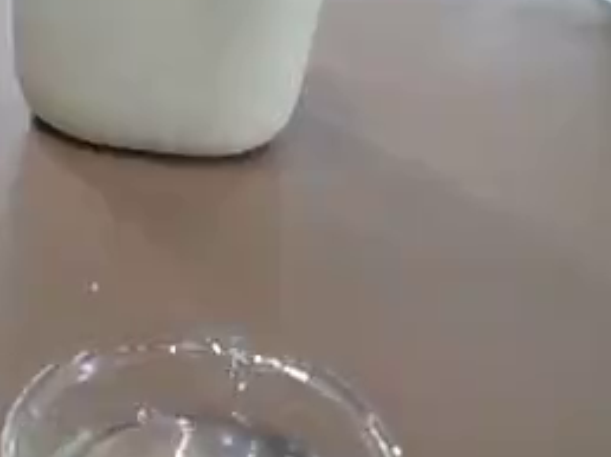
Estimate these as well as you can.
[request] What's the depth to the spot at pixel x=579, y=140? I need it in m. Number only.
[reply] 0.50
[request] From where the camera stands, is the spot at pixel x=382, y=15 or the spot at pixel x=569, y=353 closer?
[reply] spot at pixel x=569, y=353
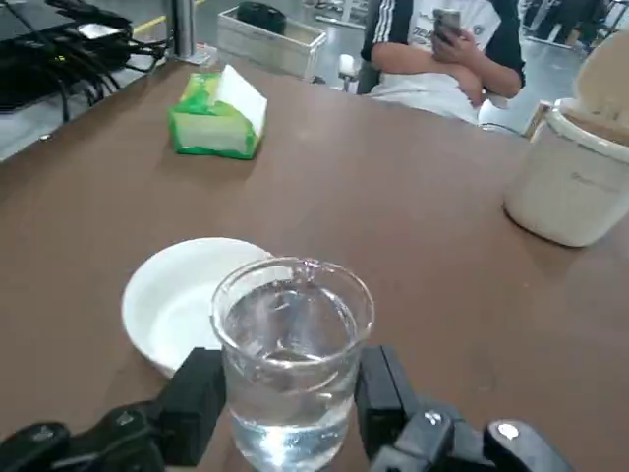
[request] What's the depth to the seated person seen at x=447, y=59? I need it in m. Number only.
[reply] 1.16
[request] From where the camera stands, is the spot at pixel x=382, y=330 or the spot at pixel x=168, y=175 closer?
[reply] spot at pixel x=382, y=330
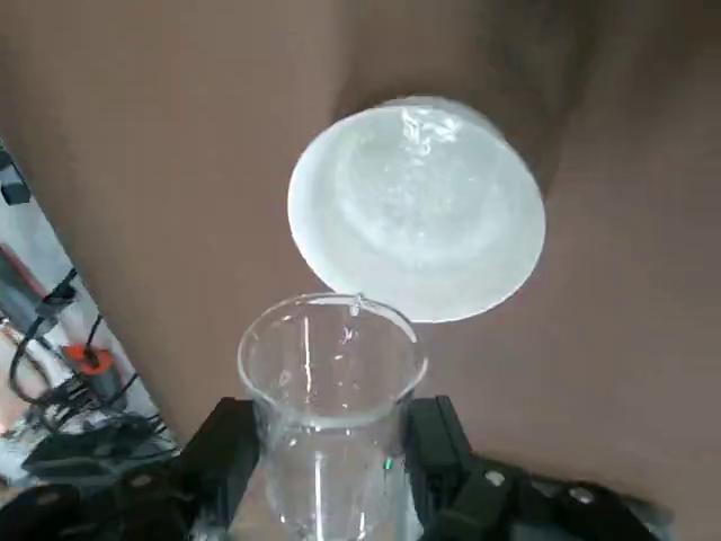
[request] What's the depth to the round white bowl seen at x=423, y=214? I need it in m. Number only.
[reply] 0.23
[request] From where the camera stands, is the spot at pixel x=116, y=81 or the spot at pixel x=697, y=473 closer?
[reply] spot at pixel x=116, y=81
